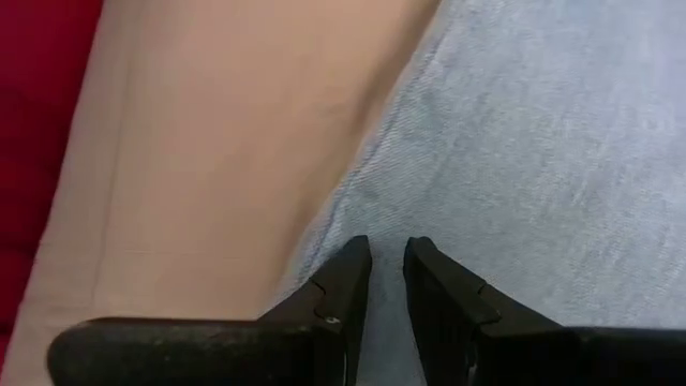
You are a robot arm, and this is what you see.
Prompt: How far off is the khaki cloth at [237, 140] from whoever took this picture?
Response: The z-distance from the camera to the khaki cloth at [237, 140] is 11.7 cm.

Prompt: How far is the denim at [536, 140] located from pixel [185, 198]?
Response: The estimated distance from pixel [185, 198] to the denim at [536, 140] is 12.0 cm.

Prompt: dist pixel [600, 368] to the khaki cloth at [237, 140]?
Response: The khaki cloth at [237, 140] lies at a distance from pixel [600, 368] of about 11.0 cm.

